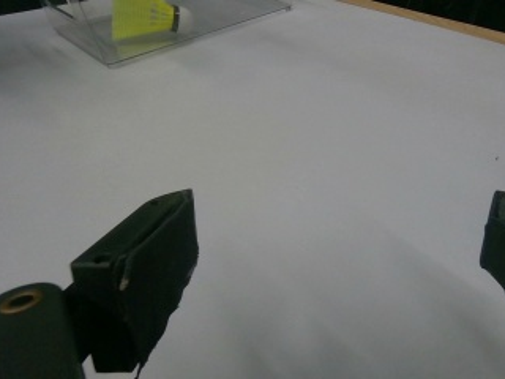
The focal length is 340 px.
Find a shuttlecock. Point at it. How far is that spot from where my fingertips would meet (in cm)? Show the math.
Where the fingertips would meet: at (331, 209), depth ≈ 11.2 cm
Shuttlecock: at (142, 18), depth ≈ 35.0 cm
Ahead = object depth - fingertip depth = 35.0 - 11.2 = 23.8 cm
Right of the fingertips ≈ -17.4 cm
Down from the fingertips ≈ -18.2 cm
Distance = √(ahead² + right² + down²) = √(23.8² + (-17.4)² + (-18.2)²) = 34.6 cm
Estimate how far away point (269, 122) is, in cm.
26.0
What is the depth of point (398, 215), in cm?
19.1
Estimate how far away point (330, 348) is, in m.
0.140
